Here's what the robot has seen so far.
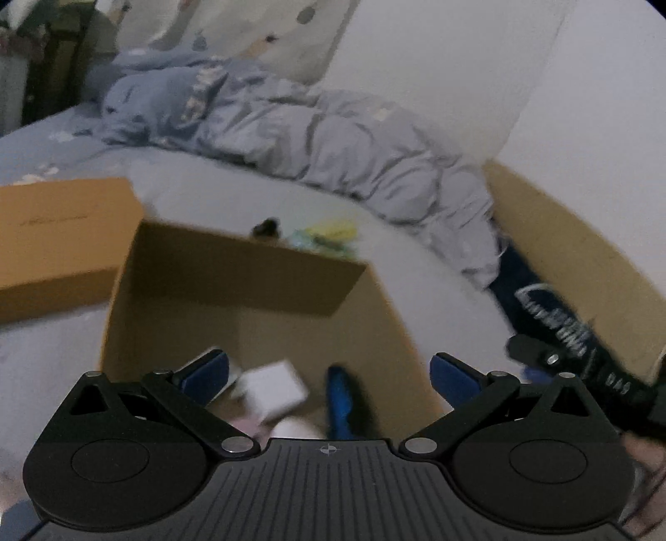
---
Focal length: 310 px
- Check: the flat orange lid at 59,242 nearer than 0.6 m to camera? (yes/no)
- yes
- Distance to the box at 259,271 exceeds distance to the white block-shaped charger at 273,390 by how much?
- 0.061 m
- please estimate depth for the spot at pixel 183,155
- 0.717 m
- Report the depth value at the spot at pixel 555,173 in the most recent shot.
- 1.072 m
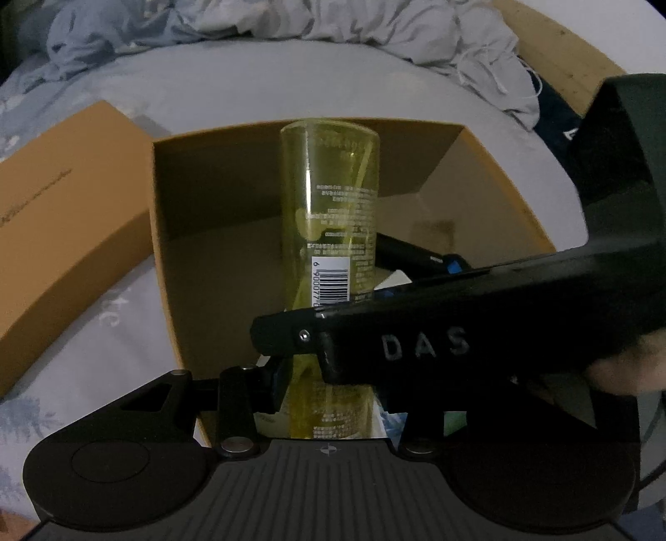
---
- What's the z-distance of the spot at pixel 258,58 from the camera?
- 0.487 m
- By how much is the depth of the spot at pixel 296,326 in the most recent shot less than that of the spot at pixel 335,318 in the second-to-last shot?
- 0.338 m
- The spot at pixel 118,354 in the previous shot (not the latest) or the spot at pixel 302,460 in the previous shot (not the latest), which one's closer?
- the spot at pixel 302,460 in the previous shot (not the latest)
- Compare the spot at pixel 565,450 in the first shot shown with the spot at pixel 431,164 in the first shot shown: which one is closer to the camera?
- the spot at pixel 565,450 in the first shot shown
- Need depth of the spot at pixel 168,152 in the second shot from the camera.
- 0.170 m
